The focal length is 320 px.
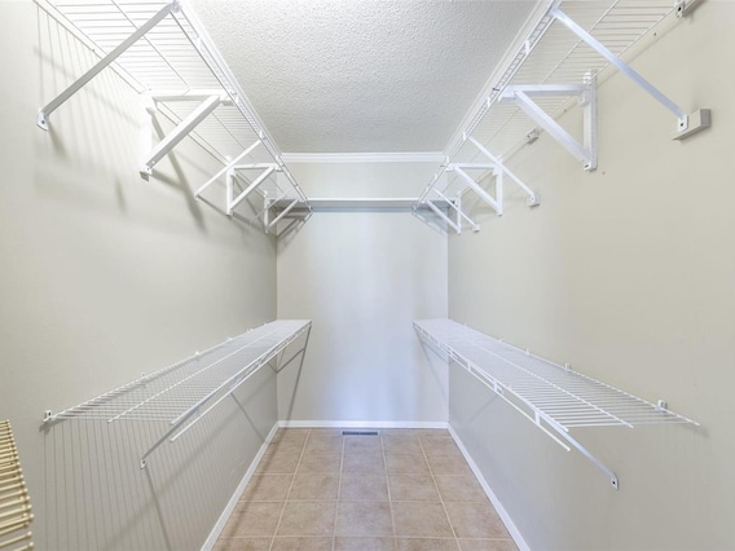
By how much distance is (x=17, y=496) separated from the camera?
0.39 m

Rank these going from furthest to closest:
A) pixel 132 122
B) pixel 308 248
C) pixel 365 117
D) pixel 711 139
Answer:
pixel 308 248 → pixel 365 117 → pixel 132 122 → pixel 711 139

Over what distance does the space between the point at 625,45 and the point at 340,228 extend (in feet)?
6.82

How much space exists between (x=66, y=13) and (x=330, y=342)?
2375 millimetres

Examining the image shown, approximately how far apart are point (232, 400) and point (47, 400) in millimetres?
1169

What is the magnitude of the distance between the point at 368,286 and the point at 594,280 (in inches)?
73.5

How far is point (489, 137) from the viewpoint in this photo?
186 centimetres

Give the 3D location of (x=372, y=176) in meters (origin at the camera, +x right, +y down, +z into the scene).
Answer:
(0.03, -0.83, 2.71)

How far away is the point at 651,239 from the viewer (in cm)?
84

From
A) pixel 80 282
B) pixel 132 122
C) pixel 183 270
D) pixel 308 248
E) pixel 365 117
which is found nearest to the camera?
pixel 80 282

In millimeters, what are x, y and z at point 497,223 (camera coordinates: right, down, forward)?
(708, -287, 1796)

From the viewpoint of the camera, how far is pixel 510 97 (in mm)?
1055

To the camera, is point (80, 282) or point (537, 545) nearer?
point (80, 282)

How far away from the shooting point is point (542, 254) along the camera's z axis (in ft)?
4.44

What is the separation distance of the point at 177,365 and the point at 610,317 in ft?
4.94

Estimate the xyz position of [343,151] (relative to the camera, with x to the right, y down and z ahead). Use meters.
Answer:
(-0.20, -1.00, 2.63)

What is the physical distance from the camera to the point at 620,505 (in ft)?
3.09

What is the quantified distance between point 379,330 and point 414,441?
0.91m

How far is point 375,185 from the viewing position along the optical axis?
271cm

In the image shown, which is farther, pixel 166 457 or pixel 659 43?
pixel 166 457

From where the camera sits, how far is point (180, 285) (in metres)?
1.32

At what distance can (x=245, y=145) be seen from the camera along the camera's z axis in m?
1.93
